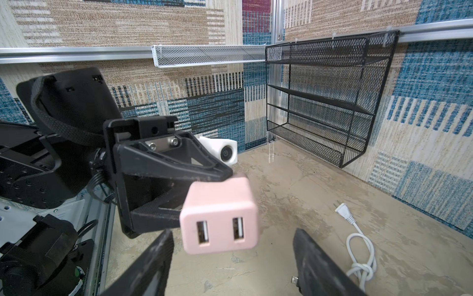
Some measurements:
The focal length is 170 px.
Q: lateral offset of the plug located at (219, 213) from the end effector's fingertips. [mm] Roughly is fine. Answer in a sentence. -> The left-right offset of the plug located at (219, 213) with respect to the end effector is 6 millimetres to the left.
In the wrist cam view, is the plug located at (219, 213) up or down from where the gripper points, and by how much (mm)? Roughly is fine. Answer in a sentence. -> In the wrist view, the vertical jog that puts the tool tip in line with the plug located at (219, 213) is 22 millimetres up.
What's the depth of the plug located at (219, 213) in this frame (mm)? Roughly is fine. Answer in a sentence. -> The camera sees the plug located at (219, 213) at a depth of 84 millimetres.
